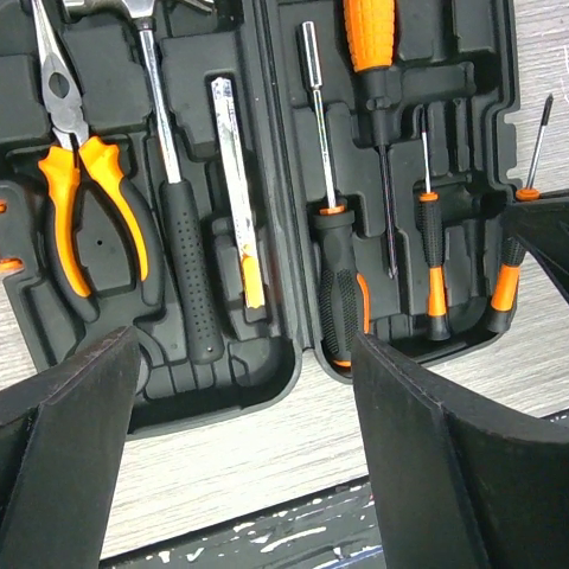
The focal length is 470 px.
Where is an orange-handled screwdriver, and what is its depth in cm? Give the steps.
Position in the image: (430, 212)
Edges: (423, 109), (440, 341)
Size in the image = sqrt((440 - 423)^2 + (341 - 109)^2) = 233 px
Real size: about 14.4 cm
Distance = focal length * real size / size in the image = 470 * 14.4 / 233 = 29.0 cm
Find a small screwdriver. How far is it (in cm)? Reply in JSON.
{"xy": [502, 307], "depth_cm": 28.8}
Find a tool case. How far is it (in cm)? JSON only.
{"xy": [454, 70], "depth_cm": 28.6}
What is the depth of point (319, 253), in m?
0.273
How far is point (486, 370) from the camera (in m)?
0.349
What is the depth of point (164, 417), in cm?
27.2
